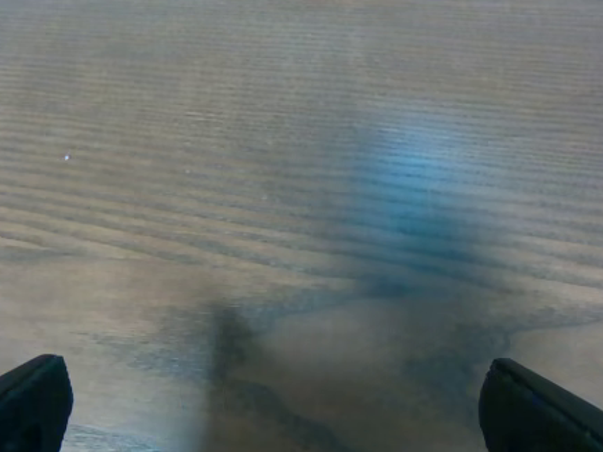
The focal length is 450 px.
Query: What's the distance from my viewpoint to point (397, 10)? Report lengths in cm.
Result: 25.7
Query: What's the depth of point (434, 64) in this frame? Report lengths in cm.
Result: 23.9
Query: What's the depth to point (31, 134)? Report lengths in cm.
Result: 22.1
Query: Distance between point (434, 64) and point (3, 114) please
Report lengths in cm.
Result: 23.1
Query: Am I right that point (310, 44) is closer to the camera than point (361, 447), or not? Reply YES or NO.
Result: NO
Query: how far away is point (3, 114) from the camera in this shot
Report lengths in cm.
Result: 22.8
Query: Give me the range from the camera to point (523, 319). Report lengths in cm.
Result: 18.0
